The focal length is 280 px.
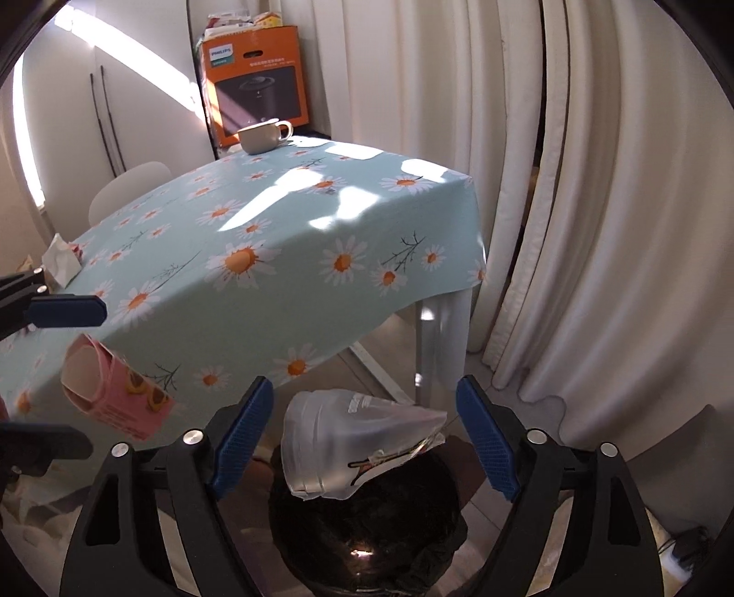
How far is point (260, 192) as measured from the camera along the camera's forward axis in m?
0.333

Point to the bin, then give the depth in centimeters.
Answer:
[367,541], 34.1 centimeters

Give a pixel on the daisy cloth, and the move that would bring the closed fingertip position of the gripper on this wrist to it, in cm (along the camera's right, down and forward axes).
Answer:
(275, 229), offset (-8.0, -10.8, 11.5)

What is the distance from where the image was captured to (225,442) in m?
0.070

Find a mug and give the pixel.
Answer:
[264, 133]

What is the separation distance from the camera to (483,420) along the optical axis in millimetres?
82

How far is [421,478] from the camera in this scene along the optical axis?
38.0cm

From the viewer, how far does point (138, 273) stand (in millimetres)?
227

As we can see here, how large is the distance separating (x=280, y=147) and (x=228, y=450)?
66.6cm

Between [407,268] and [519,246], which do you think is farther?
[519,246]

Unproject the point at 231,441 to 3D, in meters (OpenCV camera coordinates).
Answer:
(-0.039, 0.040, 0.071)

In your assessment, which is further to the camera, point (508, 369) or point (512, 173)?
point (508, 369)

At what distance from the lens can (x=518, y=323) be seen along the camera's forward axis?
70.3 centimetres

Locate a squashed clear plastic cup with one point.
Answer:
(358, 445)

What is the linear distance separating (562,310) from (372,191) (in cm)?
61.7

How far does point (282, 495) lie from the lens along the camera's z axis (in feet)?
1.008

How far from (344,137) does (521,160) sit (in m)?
0.798

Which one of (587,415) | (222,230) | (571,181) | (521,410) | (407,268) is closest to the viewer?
(222,230)

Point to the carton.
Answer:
(109, 394)

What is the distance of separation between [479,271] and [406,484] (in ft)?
1.213

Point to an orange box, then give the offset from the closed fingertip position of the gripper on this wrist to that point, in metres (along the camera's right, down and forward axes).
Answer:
[257, 77], offset (-0.438, -1.009, 0.714)

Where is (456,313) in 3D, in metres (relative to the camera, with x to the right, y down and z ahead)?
(0.157, 0.011, 0.445)

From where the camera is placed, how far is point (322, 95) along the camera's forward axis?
1.068 m
